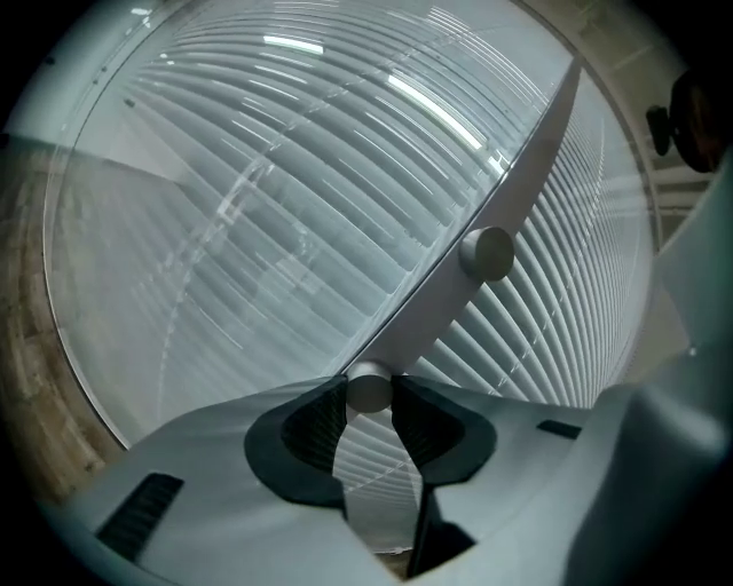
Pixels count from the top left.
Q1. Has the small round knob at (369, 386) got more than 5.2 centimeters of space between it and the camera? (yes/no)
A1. yes

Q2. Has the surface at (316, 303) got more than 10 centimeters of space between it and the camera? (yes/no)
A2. yes

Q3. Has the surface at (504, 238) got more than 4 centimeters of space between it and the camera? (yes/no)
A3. yes

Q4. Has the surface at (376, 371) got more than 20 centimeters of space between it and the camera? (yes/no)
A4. no

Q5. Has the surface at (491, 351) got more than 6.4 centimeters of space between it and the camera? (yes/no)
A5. yes

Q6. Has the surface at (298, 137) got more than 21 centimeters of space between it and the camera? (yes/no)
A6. no

